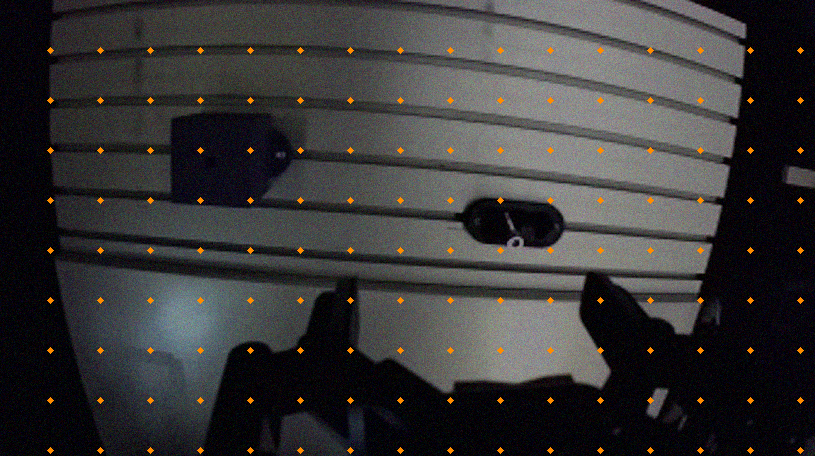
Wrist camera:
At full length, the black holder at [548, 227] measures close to 11.1 cm.
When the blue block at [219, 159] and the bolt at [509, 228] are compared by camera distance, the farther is the bolt.
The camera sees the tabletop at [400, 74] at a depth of 41.5 cm.
